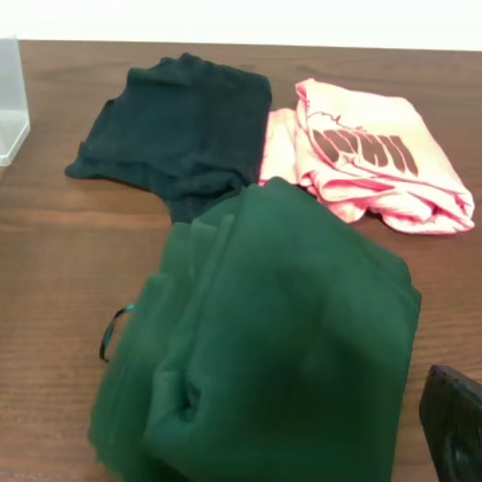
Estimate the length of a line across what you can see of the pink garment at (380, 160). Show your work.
Actual span ≈ 15.6 cm
Endpoints: (266, 137), (457, 177)
Apparent span = √((457 - 266)² + (177 - 137)²) = 195 px
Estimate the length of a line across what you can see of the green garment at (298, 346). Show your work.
Actual span ≈ 13.9 cm
Endpoints: (132, 318), (408, 365)
Apparent span = √((408 - 132)² + (365 - 318)²) = 280 px
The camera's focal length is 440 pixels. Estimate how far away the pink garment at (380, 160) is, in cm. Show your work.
Distance = focal length · actual span / apparent span = 440 · 15.6 / 195 = 35.2 cm
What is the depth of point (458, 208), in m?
0.310
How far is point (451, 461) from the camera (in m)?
0.084
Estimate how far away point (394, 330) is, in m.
0.220
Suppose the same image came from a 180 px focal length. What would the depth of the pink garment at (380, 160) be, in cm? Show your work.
Distance = focal length · actual span / apparent span = 180 · 15.6 / 195 = 14.4 cm
